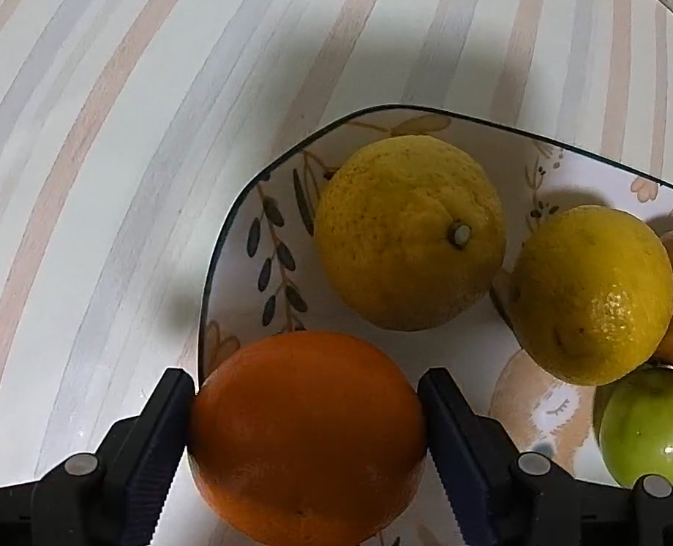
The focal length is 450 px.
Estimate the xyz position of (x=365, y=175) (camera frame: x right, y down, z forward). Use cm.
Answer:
(0.8, -2.6, 11.8)

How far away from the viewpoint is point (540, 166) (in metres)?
0.161

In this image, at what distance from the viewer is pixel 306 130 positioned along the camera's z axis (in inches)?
6.72

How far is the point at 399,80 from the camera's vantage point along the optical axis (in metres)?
0.178

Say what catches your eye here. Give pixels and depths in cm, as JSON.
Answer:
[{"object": "green apple", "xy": [655, 427], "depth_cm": 13.4}, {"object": "orange", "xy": [308, 440], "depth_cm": 8.8}, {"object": "desk", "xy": [123, 67], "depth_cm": 16.0}, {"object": "plate", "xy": [259, 229], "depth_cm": 14.3}]

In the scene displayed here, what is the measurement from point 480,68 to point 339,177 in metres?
0.110

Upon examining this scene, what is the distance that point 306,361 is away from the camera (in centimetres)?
9.6

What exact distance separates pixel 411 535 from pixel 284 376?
0.100 m

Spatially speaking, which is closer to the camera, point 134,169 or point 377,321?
point 377,321

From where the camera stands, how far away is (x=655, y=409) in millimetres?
138

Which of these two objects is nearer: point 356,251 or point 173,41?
point 356,251

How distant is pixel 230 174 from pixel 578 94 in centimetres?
17.5

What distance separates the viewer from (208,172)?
16.4 cm

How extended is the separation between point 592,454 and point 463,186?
0.155 m

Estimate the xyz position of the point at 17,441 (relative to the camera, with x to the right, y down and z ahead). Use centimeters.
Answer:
(-13.4, 7.4, 14.7)

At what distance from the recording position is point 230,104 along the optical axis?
0.546 feet

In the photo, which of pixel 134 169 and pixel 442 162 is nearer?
pixel 442 162

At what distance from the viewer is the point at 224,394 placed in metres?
0.094
